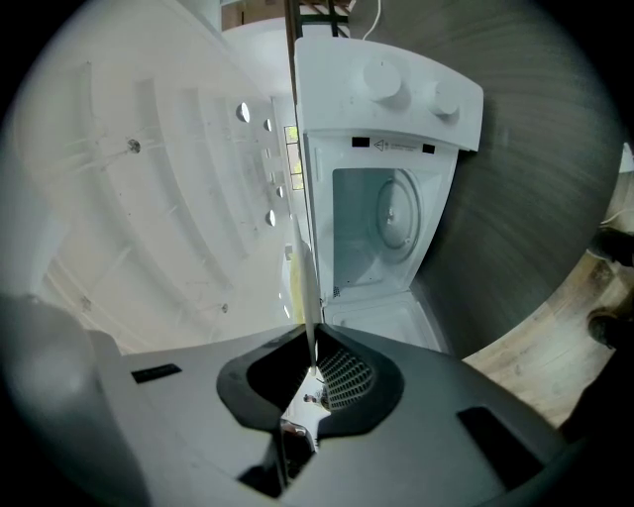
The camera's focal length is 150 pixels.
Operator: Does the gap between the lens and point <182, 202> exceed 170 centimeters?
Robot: yes
